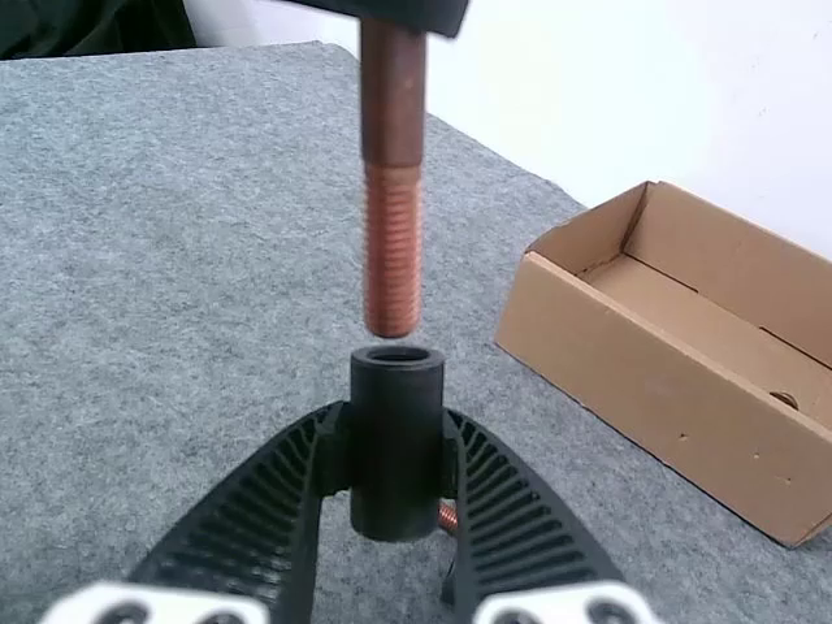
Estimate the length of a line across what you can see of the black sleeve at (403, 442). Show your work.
Actual span ~ 1.8 cm
Edges: (355, 442), (442, 443)
Apparent span = sqrt((442 - 355)**2 + (443 - 442)**2) = 87 px
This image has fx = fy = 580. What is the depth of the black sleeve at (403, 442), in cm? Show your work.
Distance from the camera = focal length * actual span / apparent span = 580 * 1.8 / 87 = 12.0 cm
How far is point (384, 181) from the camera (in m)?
0.10
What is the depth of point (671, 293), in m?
0.45
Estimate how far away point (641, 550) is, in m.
0.27
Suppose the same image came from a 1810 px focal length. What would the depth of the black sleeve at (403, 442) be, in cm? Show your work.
Distance from the camera = focal length * actual span / apparent span = 1810 * 1.8 / 87 = 37.4 cm
